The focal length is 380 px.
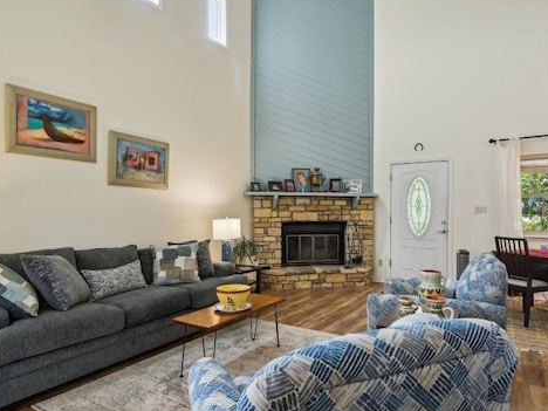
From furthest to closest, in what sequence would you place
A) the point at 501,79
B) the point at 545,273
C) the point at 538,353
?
the point at 501,79, the point at 545,273, the point at 538,353

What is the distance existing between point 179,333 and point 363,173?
4.25m

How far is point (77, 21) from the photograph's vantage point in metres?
3.81

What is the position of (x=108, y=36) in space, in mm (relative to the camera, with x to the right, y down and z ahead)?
(-1727, -1766, 4097)

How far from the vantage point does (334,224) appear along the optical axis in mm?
6459

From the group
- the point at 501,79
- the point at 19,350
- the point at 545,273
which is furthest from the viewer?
the point at 501,79

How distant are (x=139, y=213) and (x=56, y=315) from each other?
1880 millimetres

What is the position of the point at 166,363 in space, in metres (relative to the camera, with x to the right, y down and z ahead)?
(-0.84, 1.25, 3.07)

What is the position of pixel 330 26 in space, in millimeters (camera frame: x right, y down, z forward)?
(987, -3085, 6553)

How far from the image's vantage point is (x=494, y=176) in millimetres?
5393

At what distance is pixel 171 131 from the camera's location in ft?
15.9

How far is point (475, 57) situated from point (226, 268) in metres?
4.76

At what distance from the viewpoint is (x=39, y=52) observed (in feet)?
11.5

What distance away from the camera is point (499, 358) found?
2.94ft

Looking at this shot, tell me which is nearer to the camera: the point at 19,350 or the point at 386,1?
the point at 19,350

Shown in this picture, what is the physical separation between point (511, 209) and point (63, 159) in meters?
5.45

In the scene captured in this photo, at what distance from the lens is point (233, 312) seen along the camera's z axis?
303 cm

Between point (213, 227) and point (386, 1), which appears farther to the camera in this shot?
point (386, 1)

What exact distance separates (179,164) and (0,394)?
3.14 metres

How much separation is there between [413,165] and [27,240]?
528 cm

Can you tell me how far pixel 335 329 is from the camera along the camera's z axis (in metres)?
3.90

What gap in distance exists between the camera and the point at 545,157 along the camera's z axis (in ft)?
16.7

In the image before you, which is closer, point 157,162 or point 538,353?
point 538,353
